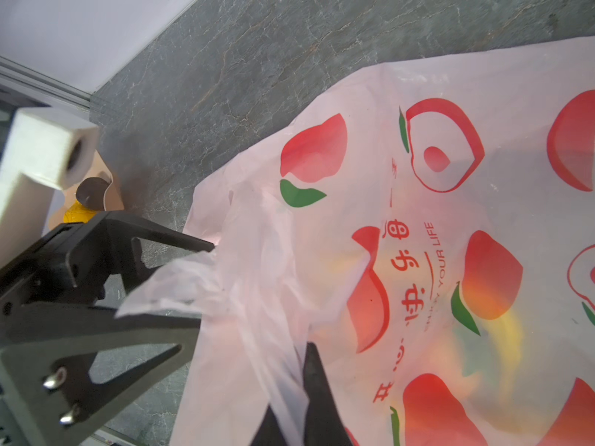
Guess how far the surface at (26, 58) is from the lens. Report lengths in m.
I'd say 0.550 meters.
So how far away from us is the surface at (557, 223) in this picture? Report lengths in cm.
Looks like 18.5 centimeters.
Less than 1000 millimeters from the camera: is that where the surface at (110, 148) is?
Yes.
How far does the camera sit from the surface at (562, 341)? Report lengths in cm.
About 17.6 centimeters.
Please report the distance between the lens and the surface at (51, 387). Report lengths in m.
About 0.096 meters from the camera.
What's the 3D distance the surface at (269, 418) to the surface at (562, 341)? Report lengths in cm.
Just about 22.4 centimeters.
